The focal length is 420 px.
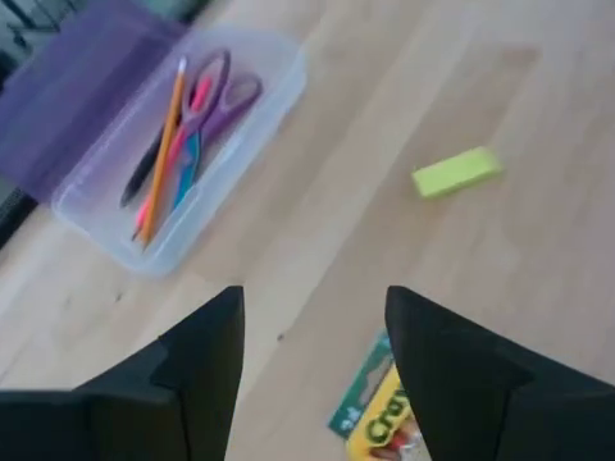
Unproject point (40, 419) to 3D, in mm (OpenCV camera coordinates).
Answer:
(-23, 17, 34)

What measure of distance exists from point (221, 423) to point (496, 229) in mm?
211

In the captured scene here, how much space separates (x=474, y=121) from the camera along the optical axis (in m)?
0.285

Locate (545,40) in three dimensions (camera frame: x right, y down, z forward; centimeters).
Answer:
(16.4, -13.2, 29.8)

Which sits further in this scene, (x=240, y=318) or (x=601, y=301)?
(x=601, y=301)

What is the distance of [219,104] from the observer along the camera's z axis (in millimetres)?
351

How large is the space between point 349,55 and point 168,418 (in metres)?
0.348

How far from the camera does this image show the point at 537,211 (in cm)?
24.4

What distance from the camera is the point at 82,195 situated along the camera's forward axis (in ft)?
1.113

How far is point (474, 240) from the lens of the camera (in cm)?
24.7

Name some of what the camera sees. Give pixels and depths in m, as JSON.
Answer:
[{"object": "purple-handled scissors", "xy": [209, 104], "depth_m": 0.352}, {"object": "yellow-green crayon box", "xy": [381, 412], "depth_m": 0.194}]

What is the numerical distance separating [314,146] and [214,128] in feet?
0.294

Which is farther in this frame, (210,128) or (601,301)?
(210,128)

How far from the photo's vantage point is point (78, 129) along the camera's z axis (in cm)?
39.2

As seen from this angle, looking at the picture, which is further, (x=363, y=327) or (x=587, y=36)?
(x=587, y=36)

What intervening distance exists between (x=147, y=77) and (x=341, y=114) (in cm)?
21.4

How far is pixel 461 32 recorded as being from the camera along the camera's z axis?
32.5 cm

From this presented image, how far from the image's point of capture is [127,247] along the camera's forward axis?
31.4 cm
